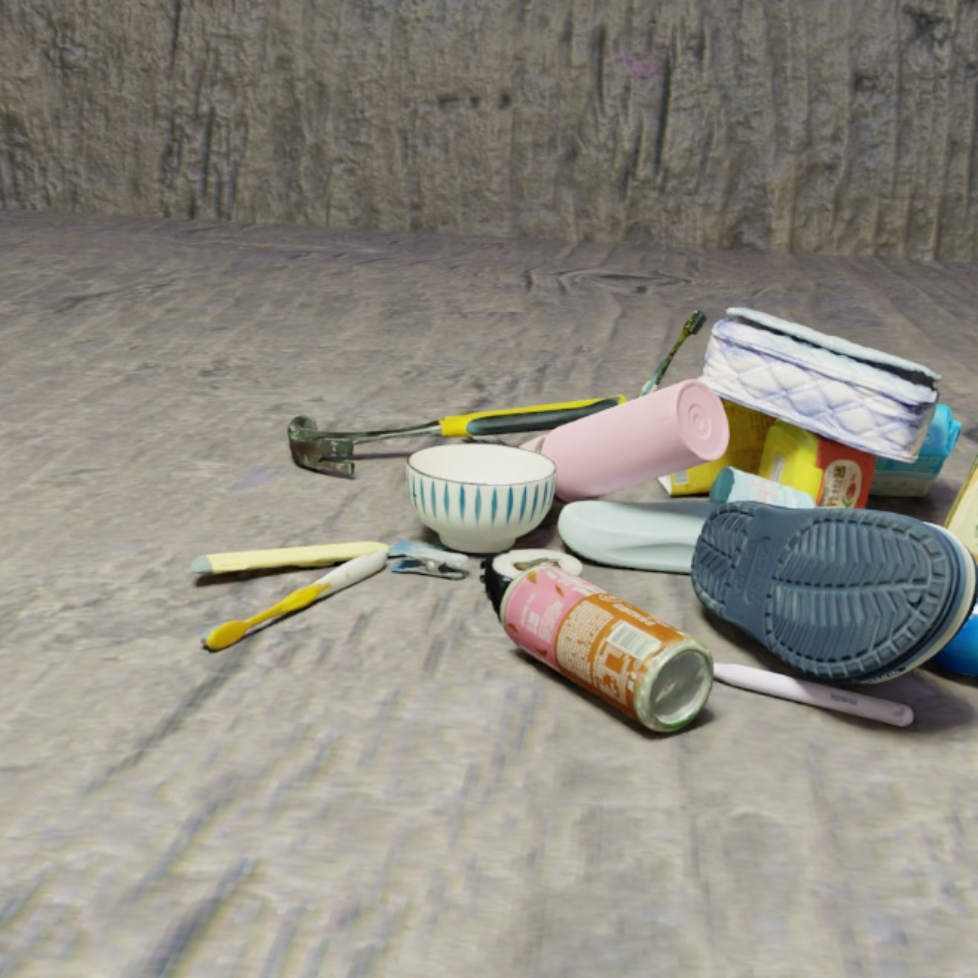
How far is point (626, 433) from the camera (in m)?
1.067
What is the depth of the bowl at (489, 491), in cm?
106.3
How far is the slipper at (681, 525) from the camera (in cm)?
105.5
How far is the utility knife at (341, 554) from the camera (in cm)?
100.5
